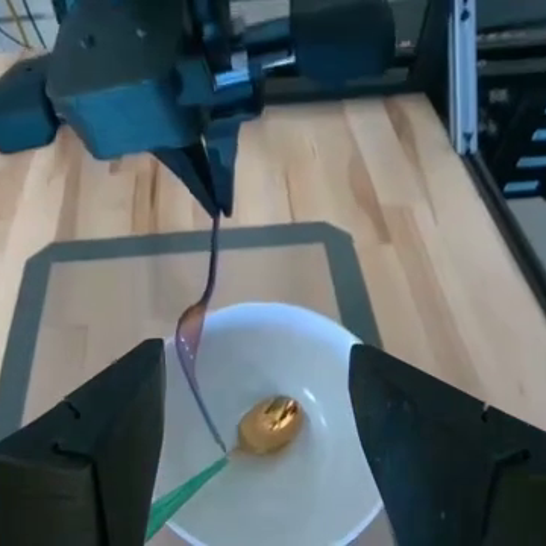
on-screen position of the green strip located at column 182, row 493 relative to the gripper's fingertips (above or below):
below
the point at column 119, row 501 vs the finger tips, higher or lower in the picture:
lower
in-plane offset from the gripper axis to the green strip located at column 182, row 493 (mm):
left 29 / down 137
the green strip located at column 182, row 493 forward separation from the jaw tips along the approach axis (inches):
4.1
